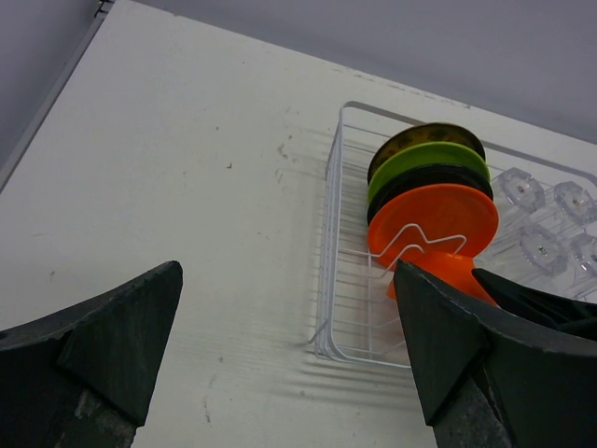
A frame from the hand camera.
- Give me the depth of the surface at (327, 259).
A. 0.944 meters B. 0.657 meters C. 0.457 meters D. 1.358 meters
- C
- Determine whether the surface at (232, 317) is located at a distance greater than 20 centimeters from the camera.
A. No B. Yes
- B
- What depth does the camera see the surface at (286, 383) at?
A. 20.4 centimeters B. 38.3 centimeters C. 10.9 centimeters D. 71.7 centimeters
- B
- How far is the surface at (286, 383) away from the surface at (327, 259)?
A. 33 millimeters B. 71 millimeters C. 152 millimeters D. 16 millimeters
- C
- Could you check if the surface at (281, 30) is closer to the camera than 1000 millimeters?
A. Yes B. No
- A
